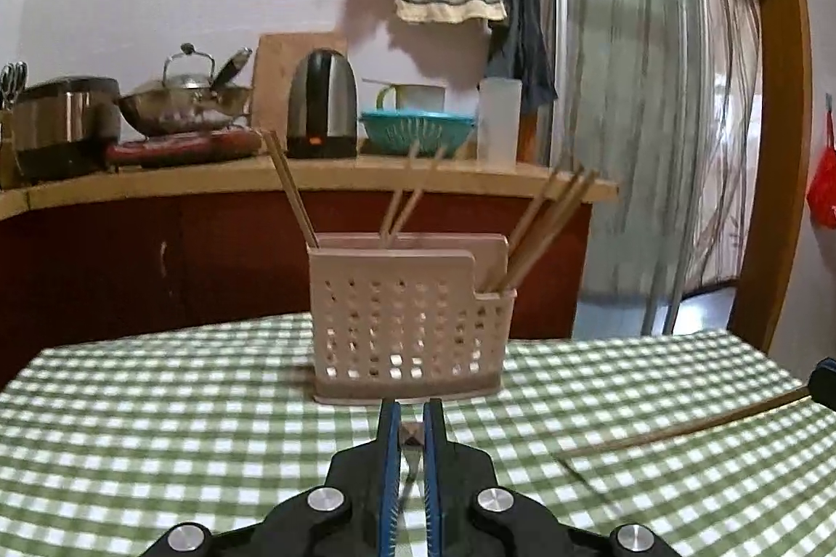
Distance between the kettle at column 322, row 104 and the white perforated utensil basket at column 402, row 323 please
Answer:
approximately 58.6 centimeters
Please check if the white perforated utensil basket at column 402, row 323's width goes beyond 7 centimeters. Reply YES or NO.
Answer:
YES
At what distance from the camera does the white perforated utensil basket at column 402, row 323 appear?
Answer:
approximately 38.2 centimeters
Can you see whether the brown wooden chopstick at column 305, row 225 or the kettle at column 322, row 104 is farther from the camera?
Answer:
the kettle
